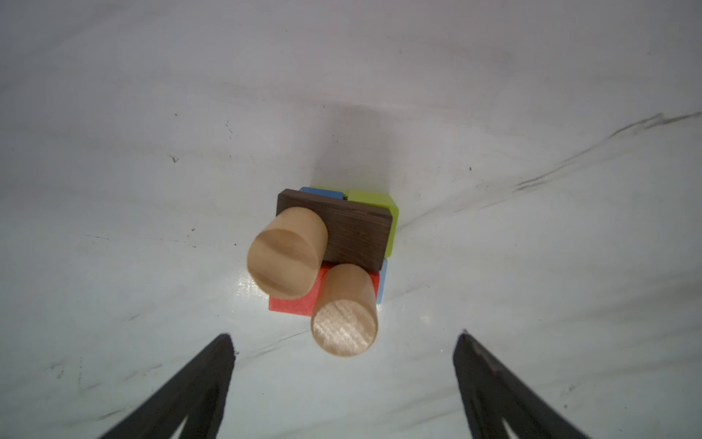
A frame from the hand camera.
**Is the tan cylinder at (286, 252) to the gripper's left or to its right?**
Left.

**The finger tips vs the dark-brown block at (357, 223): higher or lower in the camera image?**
Lower.

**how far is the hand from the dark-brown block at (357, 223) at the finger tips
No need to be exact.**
5 cm.

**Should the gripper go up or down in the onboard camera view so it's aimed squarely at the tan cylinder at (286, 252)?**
Up.

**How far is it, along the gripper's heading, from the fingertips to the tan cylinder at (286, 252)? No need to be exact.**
2 cm.

